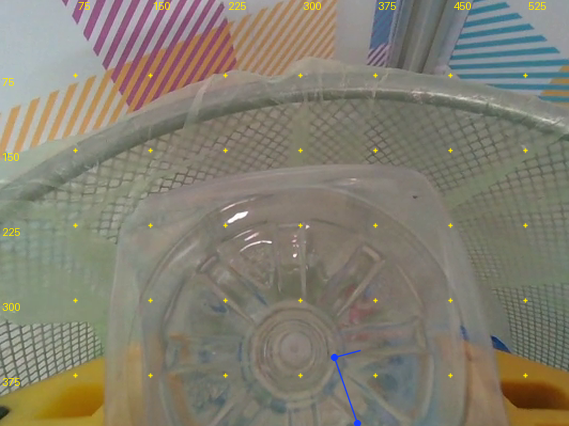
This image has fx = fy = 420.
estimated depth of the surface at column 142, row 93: 30.7 cm.
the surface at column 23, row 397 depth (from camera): 6.8 cm.
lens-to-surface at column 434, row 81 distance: 11.4 cm.
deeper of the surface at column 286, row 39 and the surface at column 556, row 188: The surface at column 286, row 39.
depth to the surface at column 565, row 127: 10.7 cm.
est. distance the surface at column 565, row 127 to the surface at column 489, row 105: 2.0 cm.
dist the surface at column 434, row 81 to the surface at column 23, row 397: 11.5 cm.
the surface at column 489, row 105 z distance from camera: 11.2 cm.
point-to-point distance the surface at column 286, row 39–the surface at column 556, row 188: 25.8 cm.
